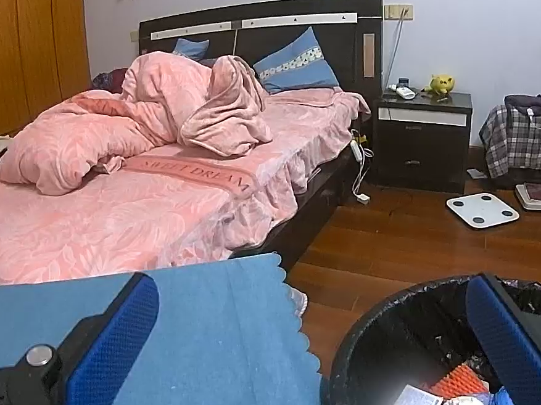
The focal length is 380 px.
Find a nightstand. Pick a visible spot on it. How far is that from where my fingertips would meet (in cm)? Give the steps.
Where the fingertips would meet: pixel (312, 273), depth: about 13.1 cm
Nightstand: pixel (425, 140), depth: about 184.9 cm
Forward = object depth - fingertip depth = 184.9 - 13.1 = 171.8 cm
Right of the fingertips: about 56.4 cm
Down from the fingertips: about -20.9 cm
Total distance = sqrt(forward^2 + right^2 + down^2) = sqrt(171.8^2 + 56.4^2 + (-20.9)^2) = 182.0 cm
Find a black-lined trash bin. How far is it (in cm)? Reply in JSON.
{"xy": [360, 362], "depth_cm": 40.8}
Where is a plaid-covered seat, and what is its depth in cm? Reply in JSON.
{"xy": [539, 146], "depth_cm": 172.6}
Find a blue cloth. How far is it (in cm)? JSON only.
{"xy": [212, 399], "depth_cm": 35.3}
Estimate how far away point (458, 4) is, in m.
1.88
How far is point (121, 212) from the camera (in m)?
0.88
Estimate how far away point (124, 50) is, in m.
2.92
